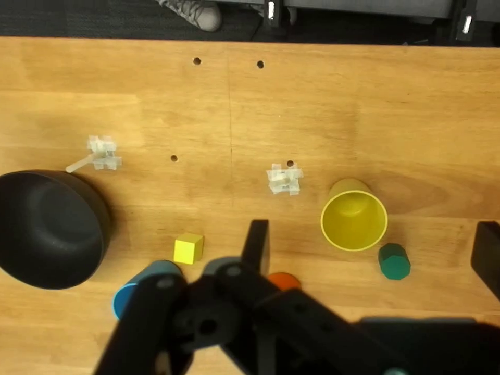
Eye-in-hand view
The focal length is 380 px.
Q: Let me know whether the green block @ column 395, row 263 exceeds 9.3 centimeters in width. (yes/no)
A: no
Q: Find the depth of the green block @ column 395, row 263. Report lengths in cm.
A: 51.1 centimeters
